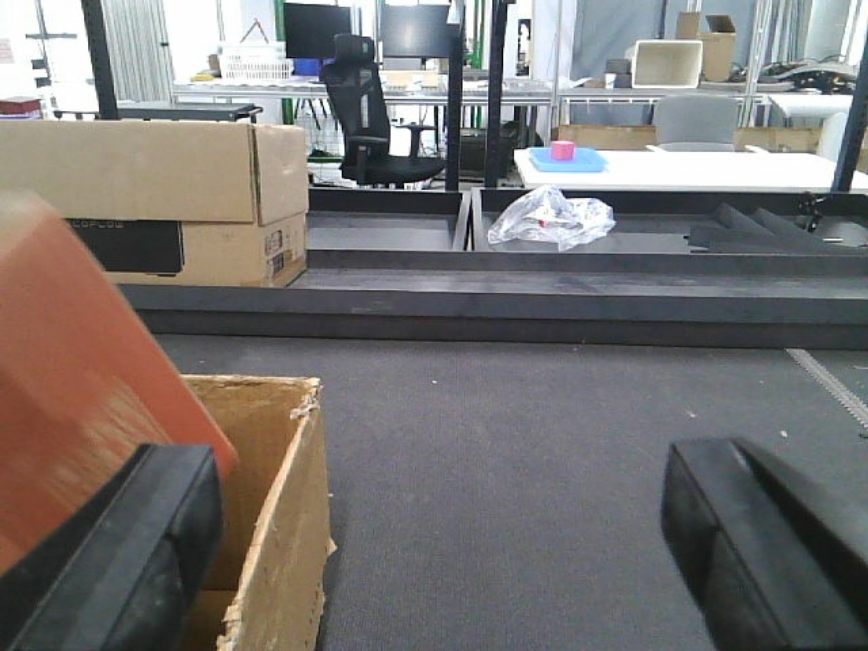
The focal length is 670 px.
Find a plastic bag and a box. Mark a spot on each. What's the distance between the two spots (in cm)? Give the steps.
Plastic bag: pixel (544, 216), depth ≈ 161.9 cm
Box: pixel (261, 600), depth ≈ 31.3 cm
Difference across the image ≈ 49.1 cm
Depth difference = 161.9 - 31.3 = 130.6 cm
Straight-line distance = √(difference across the image² + depth difference²) = √(49.1² + 130.6²) = 139.5 cm
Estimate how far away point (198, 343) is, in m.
0.940
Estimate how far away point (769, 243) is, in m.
1.471
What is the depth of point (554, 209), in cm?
165.9
